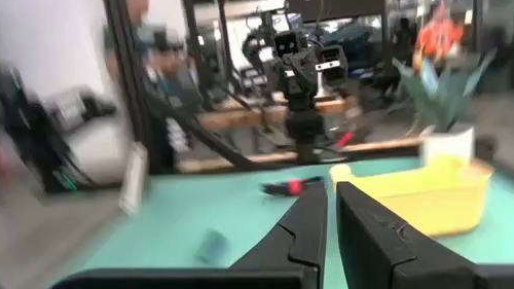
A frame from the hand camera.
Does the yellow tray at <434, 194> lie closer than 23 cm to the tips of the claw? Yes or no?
No.
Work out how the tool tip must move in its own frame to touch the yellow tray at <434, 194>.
15.1 cm to the right, 15.4 cm down and 27.5 cm forward.
